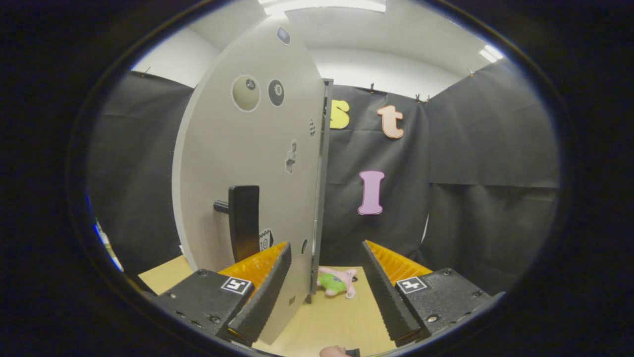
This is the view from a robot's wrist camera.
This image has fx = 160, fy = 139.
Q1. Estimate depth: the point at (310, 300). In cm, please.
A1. 52.3 centimeters or so.

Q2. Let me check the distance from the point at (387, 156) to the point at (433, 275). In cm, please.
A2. Close to 99.2 centimeters.

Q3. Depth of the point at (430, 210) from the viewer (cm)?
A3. Looks like 89.9 centimeters.

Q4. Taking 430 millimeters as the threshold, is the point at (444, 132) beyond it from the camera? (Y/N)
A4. Y

